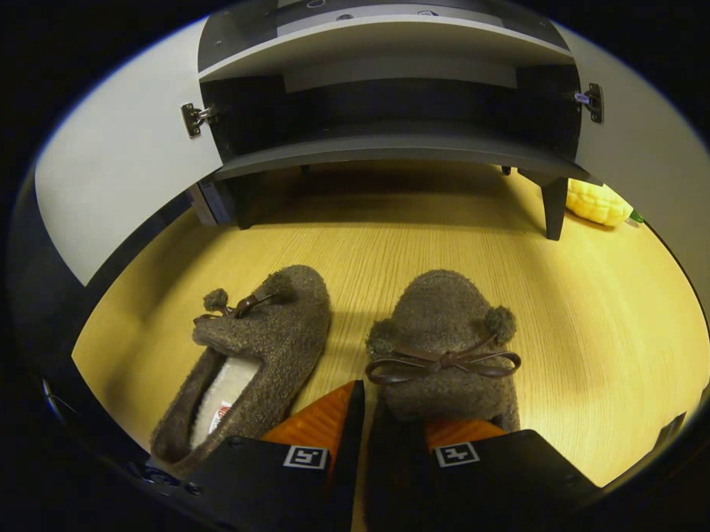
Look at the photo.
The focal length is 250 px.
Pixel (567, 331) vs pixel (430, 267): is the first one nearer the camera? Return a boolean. True
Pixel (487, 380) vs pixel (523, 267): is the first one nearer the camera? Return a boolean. True
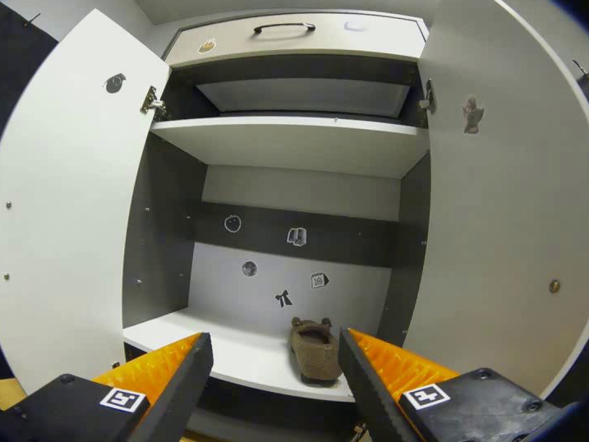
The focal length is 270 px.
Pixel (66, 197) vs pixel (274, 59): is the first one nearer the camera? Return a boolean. True
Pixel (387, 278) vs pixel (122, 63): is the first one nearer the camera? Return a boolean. False
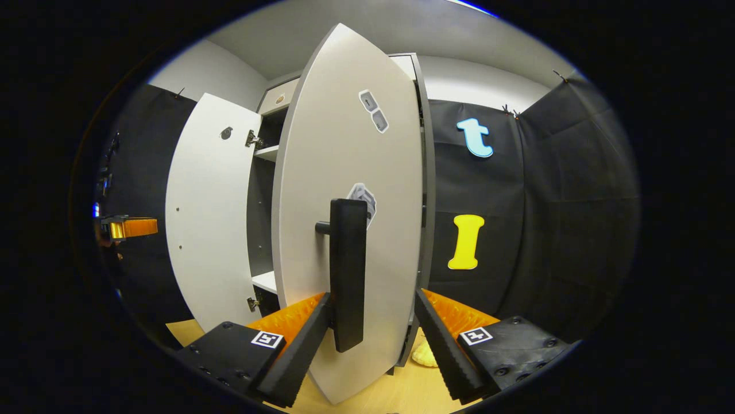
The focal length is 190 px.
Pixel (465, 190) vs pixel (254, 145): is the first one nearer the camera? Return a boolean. False
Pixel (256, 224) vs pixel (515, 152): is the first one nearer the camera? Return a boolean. True
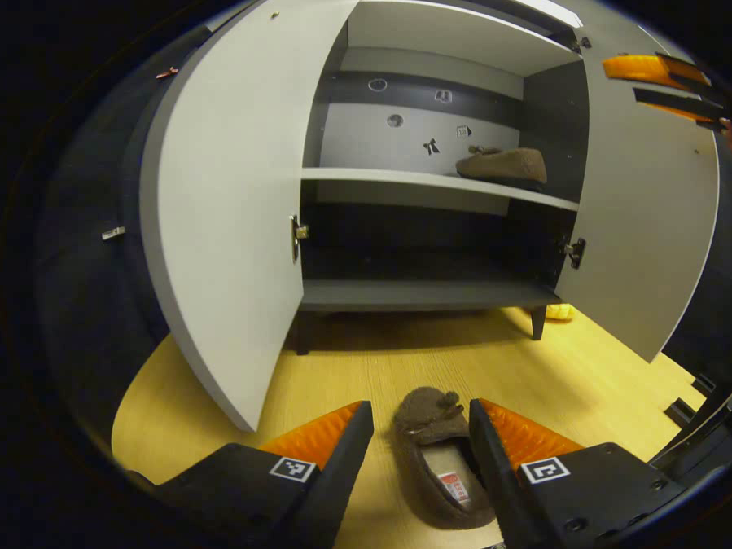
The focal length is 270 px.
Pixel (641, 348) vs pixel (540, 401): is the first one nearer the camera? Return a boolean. True
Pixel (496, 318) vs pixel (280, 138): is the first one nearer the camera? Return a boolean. False
